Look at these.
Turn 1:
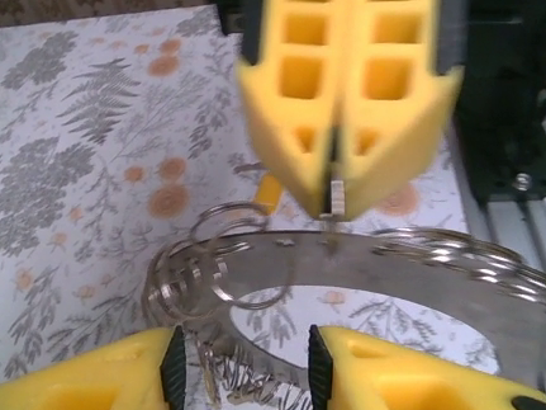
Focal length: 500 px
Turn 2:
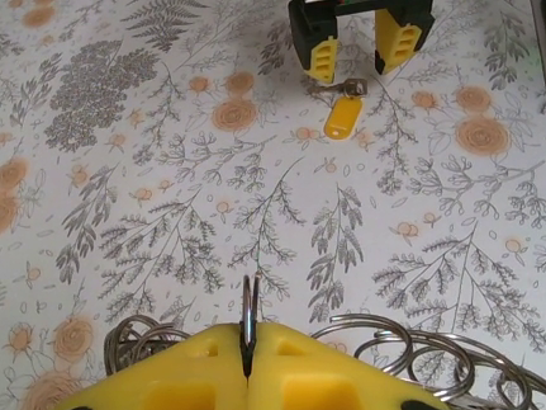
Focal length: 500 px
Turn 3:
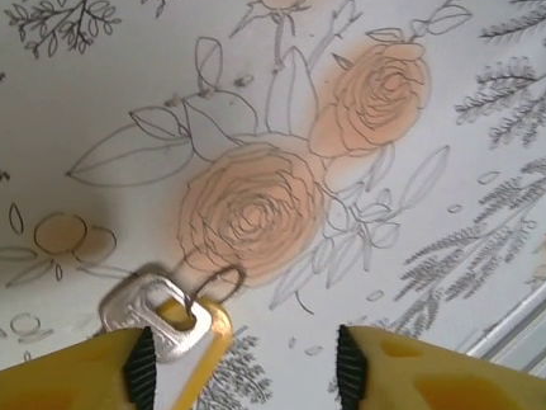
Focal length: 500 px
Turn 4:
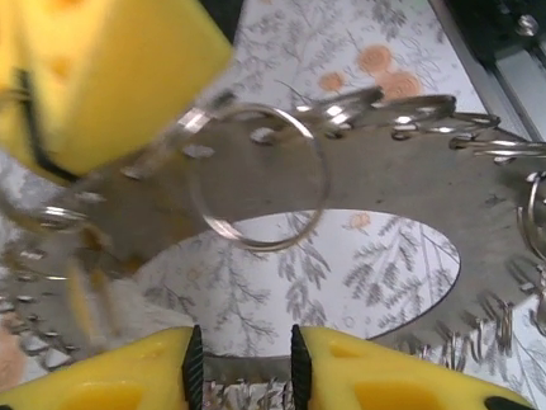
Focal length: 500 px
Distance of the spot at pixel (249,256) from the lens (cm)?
37.3 cm.
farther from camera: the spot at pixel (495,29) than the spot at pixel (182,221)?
Yes.
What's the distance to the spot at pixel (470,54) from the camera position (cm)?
37.0 cm.
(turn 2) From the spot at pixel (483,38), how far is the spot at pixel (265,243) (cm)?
28.7 cm.
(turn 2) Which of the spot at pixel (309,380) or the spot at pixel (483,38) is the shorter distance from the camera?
The spot at pixel (309,380).
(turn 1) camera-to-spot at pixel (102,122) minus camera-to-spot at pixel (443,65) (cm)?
43.0 cm.
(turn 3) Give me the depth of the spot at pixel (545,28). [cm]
12.8 cm.
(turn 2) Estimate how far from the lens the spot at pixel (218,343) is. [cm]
8.4 cm.
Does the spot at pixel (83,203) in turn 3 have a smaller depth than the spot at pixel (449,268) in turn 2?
Yes.
